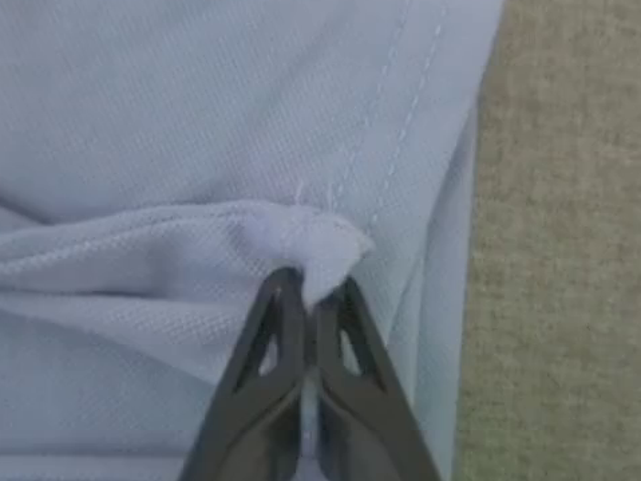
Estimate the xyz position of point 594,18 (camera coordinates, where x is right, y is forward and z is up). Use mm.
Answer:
(58, 138, 47)

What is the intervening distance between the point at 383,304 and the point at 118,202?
0.048 metres

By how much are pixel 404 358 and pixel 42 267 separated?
0.062 metres

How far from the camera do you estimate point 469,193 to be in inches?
4.82

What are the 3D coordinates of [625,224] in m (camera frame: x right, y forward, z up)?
(0.060, 0.131, 0.003)

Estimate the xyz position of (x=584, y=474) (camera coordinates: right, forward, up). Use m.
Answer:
(0.048, 0.123, -0.043)

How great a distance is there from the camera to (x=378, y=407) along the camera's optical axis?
0.077 meters

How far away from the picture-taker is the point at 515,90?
0.131 metres

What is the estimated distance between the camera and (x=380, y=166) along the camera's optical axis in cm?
11.6

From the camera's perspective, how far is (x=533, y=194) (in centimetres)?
12.8

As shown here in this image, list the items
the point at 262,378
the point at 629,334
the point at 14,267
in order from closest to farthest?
the point at 262,378 → the point at 14,267 → the point at 629,334

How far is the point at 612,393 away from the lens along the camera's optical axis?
125 millimetres

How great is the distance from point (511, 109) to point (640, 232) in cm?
3.5

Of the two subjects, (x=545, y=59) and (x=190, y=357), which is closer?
(x=190, y=357)

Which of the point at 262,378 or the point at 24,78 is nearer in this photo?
the point at 262,378

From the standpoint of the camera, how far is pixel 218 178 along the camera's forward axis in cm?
11.3

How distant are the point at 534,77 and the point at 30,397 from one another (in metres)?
0.111

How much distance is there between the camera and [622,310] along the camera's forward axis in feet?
0.420

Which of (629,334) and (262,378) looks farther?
(629,334)

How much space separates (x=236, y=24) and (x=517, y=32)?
5.9cm

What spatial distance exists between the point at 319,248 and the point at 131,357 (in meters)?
0.037

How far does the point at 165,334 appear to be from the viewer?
0.107m

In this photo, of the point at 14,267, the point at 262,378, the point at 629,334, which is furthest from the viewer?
the point at 629,334
